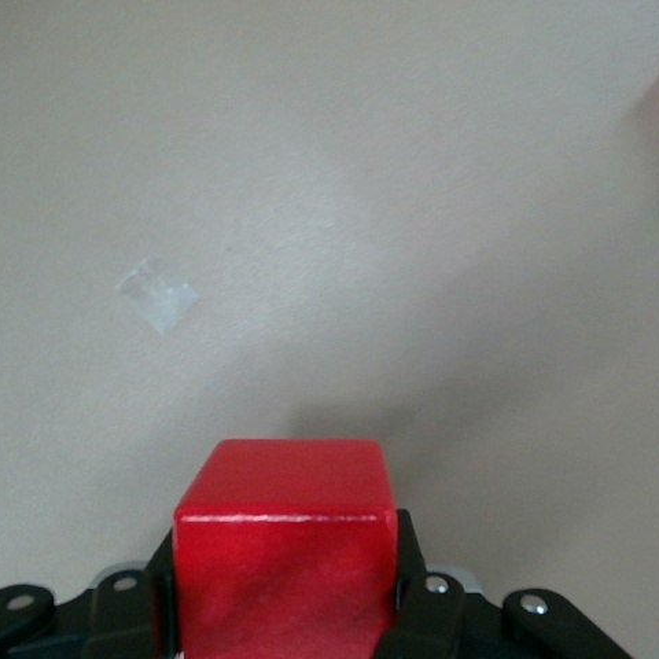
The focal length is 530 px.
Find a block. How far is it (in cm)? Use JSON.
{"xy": [286, 522], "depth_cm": 11.3}
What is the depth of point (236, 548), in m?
0.114
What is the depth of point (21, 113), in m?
0.229
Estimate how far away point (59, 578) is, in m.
0.227
